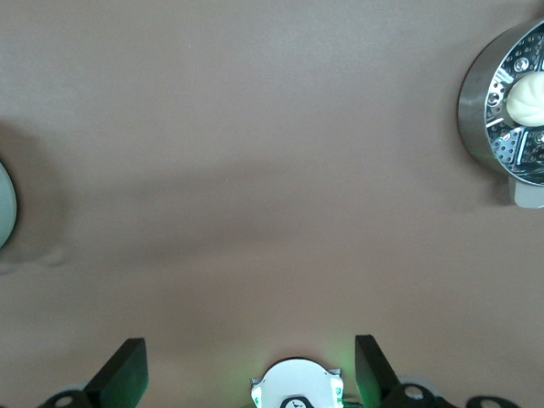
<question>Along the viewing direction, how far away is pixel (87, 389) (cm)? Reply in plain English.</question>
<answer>The camera sees pixel (87, 389) at a depth of 11.5 centimetres.</answer>
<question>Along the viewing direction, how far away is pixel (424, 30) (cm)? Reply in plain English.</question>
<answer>The camera sees pixel (424, 30) at a depth of 52.5 centimetres.</answer>
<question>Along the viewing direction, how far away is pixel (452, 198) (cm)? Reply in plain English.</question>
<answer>The camera sees pixel (452, 198) at a depth of 59.8 centimetres.</answer>
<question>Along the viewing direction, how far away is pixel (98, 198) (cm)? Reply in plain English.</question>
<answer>The camera sees pixel (98, 198) at a depth of 61.2 centimetres.</answer>
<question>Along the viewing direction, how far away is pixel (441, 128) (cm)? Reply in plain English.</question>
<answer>The camera sees pixel (441, 128) at a depth of 56.5 centimetres.</answer>
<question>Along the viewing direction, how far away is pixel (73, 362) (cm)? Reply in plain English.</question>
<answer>The camera sees pixel (73, 362) at a depth of 71.5 centimetres.</answer>
